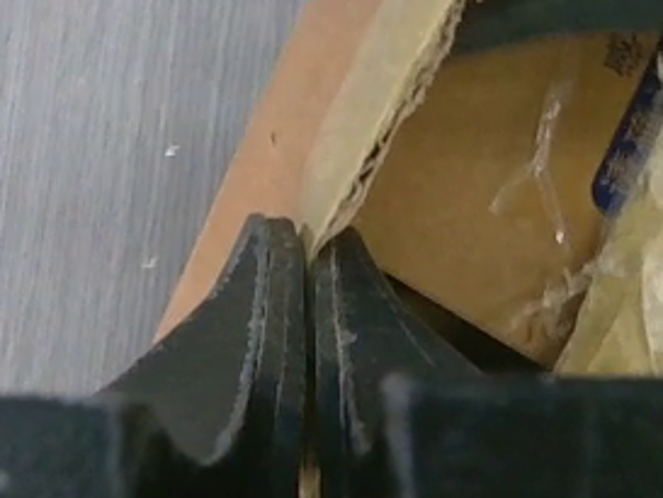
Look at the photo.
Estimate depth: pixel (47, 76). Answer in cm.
29.2 centimetres
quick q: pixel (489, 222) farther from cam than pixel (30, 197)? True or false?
False
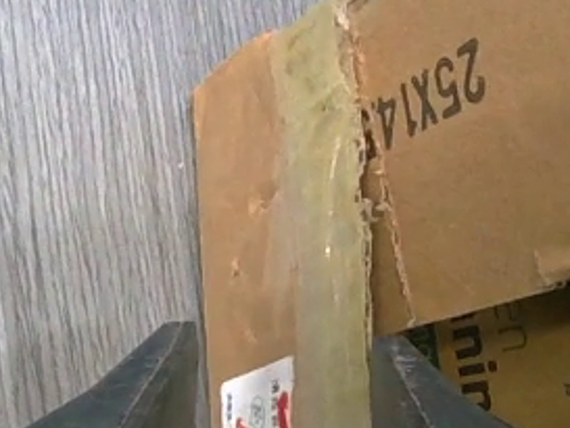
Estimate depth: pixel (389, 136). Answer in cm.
15.5 centimetres
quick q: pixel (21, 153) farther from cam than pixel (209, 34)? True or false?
False
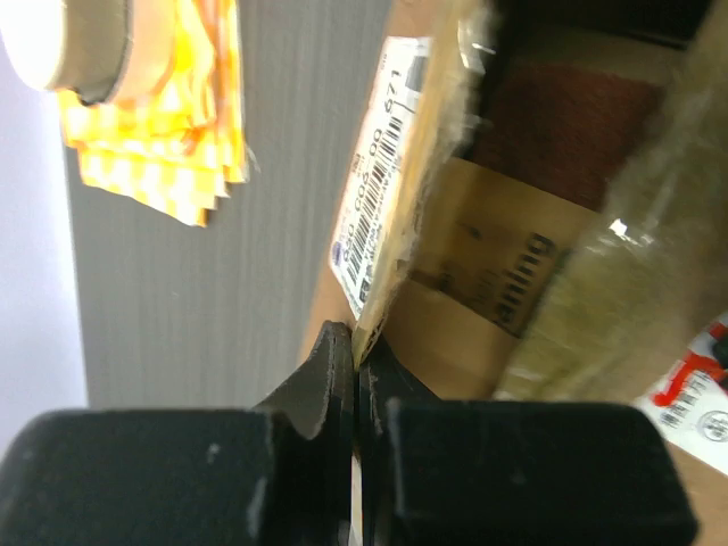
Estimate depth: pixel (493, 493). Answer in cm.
3.0 centimetres
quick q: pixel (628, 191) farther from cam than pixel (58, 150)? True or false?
False
